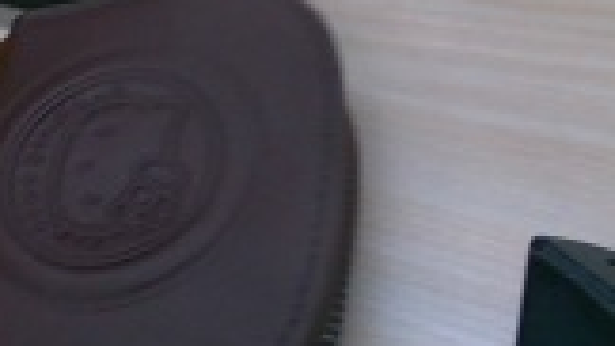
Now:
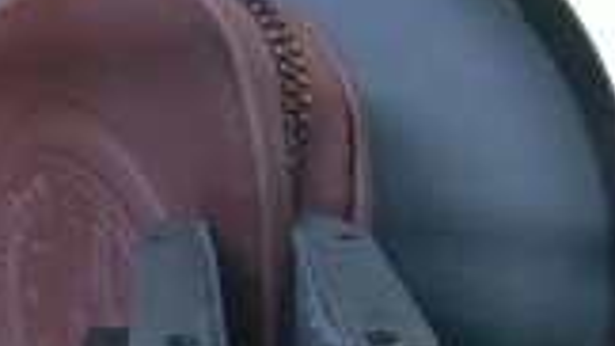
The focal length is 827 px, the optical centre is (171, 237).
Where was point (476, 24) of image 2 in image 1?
out of view
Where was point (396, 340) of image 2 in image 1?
on the gripper
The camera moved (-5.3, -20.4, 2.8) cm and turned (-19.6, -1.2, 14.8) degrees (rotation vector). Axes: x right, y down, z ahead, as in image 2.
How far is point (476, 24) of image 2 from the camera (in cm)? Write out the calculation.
Match in image 1: out of view, so can't triangulate
Depth by eye: about 14.8 cm
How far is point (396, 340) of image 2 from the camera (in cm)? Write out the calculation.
Match in image 1: it moves with the camera, so can't triangulate
Depth by eye: about 7.8 cm
